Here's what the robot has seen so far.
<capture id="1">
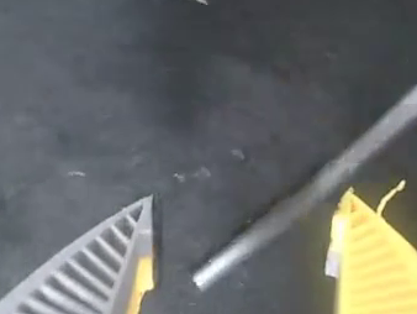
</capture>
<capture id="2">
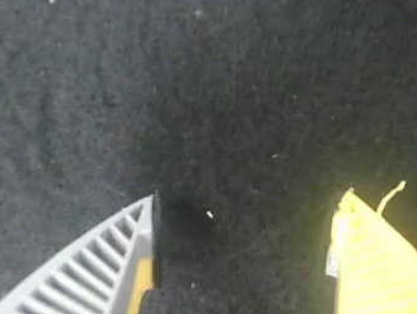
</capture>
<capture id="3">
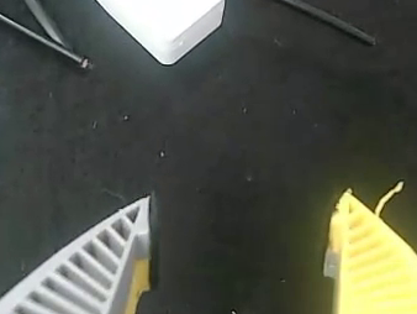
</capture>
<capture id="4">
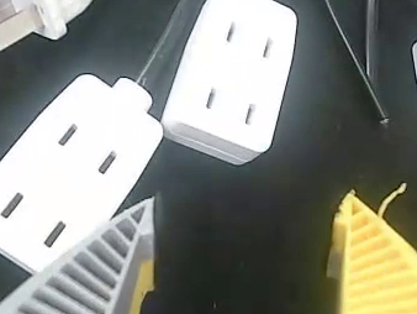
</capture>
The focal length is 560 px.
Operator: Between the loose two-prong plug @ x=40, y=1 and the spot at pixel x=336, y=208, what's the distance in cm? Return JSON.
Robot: {"value_cm": 10.7}
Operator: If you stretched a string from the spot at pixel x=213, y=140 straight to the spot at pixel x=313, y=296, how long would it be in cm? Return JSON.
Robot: {"value_cm": 5.8}
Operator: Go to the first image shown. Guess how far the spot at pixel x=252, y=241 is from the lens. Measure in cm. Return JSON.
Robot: {"value_cm": 15.1}
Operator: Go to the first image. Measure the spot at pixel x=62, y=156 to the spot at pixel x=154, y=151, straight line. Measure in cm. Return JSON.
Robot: {"value_cm": 2.3}
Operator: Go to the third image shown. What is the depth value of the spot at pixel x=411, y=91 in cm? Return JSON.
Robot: {"value_cm": 20.6}
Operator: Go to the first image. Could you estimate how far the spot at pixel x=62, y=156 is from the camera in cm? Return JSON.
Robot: {"value_cm": 13.8}
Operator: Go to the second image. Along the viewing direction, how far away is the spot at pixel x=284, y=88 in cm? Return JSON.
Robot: {"value_cm": 11.9}
